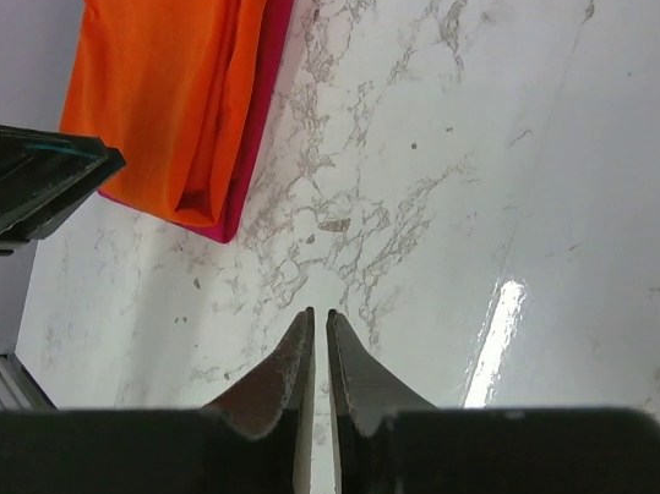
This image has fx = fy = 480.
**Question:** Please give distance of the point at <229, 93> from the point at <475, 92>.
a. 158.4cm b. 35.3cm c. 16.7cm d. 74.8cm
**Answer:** c

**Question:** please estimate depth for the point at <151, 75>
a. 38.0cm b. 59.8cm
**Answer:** a

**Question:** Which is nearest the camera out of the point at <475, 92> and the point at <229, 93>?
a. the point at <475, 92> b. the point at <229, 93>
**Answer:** a

